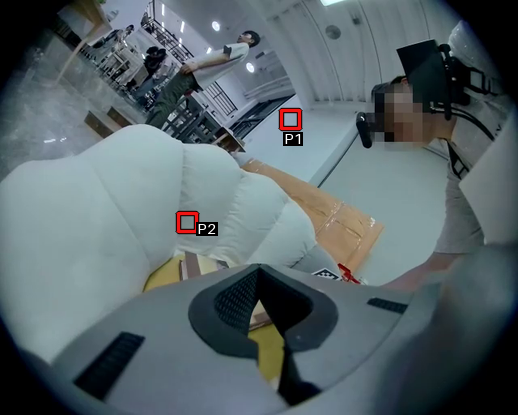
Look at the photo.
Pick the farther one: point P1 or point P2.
Point P1
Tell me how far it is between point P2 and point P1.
279 centimetres
